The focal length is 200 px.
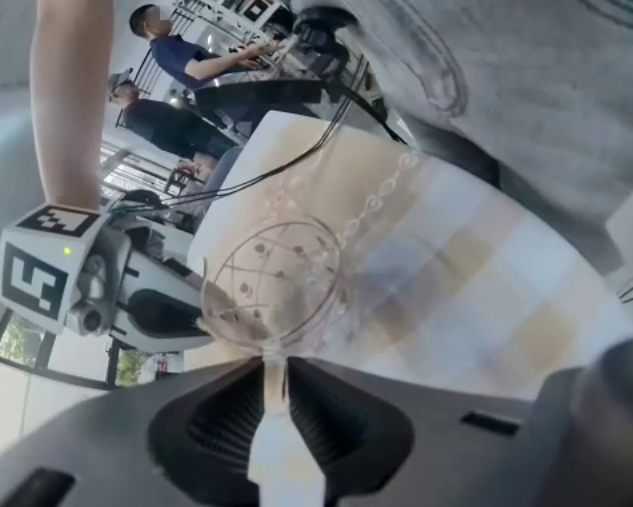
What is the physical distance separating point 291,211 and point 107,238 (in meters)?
0.219

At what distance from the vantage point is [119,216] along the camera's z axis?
11.7 cm

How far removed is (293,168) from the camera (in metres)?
0.318

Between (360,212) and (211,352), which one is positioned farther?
(211,352)

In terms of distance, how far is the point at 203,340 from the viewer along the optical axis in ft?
0.487

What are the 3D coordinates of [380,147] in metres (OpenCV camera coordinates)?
(0.076, -0.120, 0.217)

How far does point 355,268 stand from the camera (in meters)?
0.183

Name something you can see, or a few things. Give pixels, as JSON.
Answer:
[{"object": "clear patterned glass cup", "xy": [277, 278]}]

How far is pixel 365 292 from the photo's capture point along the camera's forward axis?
0.168 m

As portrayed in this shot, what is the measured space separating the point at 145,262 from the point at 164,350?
3.45 inches

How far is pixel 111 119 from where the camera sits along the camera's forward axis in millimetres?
2562

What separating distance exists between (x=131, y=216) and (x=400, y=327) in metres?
0.244

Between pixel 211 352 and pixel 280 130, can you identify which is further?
pixel 280 130

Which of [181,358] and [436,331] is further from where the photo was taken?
[181,358]

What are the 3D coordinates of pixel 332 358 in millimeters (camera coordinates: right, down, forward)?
(16, 89, 161)

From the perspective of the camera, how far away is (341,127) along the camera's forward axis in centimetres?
27.8

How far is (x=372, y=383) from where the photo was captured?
0.239 feet

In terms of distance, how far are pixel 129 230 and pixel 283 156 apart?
30.3 centimetres
